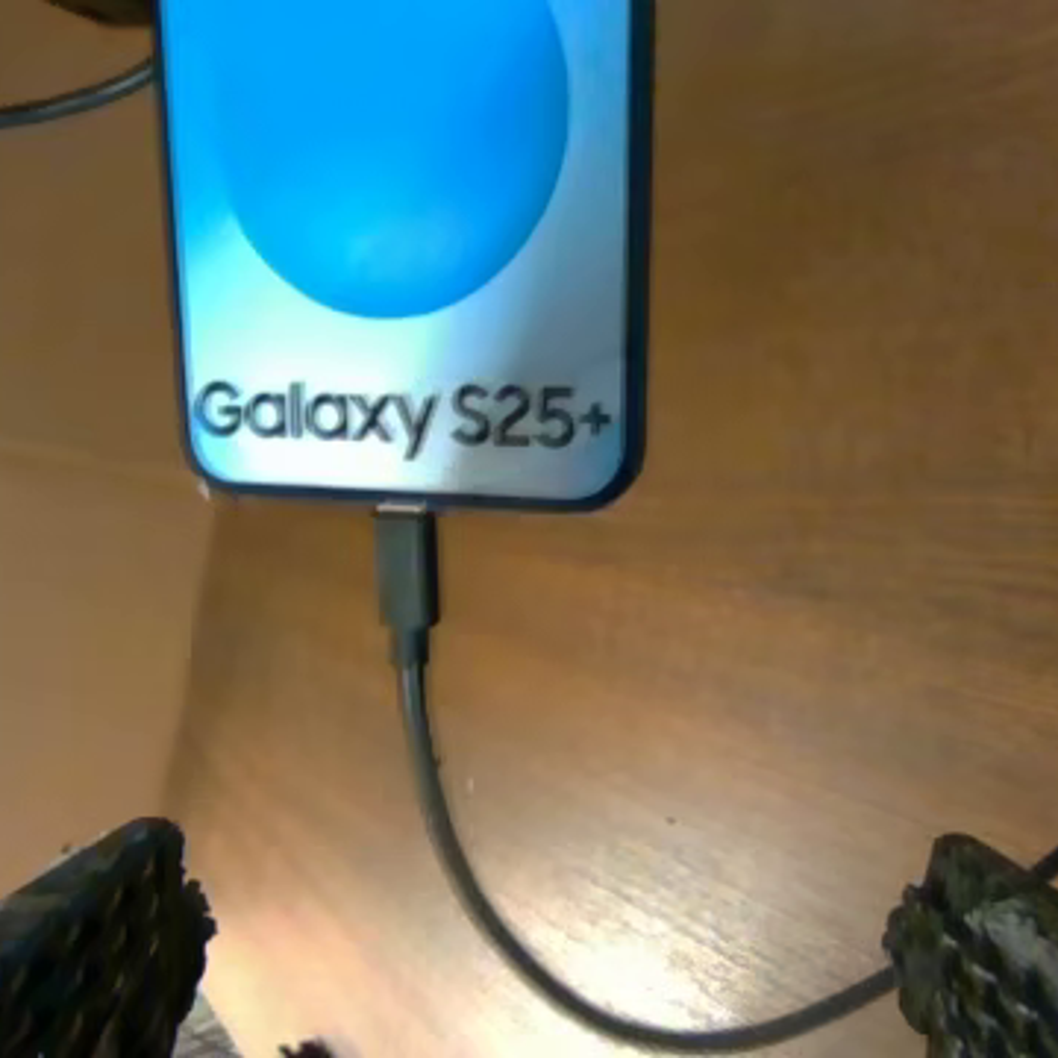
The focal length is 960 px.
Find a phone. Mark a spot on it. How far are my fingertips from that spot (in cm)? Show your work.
Where the fingertips would meet: pixel (556, 876), depth ~ 9.5 cm
Phone: pixel (407, 136), depth ~ 13.2 cm
Ahead = object depth - fingertip depth = 13.2 - 9.5 = 3.7 cm
Right of the fingertips ~ -2.1 cm
Down from the fingertips ~ -8.9 cm
Distance = sqrt(ahead**2 + right**2 + down**2) = sqrt(3.7**2 + (-2.1)**2 + (-8.9)**2) = 9.9 cm
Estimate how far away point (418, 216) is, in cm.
13.4
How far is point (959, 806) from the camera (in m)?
0.28
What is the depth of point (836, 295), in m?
0.35
